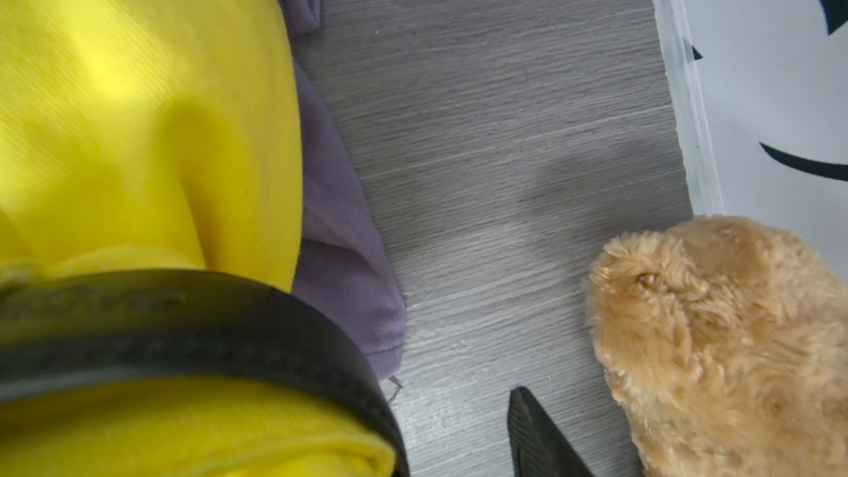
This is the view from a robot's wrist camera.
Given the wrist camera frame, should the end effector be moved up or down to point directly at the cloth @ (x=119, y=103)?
up
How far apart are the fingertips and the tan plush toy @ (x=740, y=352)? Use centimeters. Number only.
11.0
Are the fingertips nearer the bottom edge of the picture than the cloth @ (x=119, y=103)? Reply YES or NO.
YES
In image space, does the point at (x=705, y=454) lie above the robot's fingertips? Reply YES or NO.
NO
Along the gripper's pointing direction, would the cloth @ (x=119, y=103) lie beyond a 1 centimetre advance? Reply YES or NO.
YES
